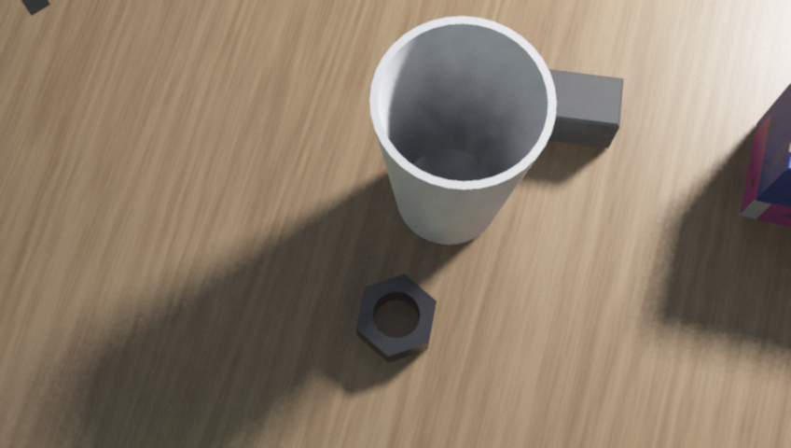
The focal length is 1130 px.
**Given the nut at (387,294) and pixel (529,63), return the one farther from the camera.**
the nut at (387,294)

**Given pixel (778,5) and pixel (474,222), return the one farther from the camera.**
pixel (778,5)

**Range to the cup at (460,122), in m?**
approximately 0.50 meters

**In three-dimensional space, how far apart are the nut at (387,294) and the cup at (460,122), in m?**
approximately 0.08 meters

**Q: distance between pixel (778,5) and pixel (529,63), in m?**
approximately 0.19 meters

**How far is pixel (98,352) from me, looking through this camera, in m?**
approximately 0.50 meters

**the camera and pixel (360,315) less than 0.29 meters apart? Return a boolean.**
false

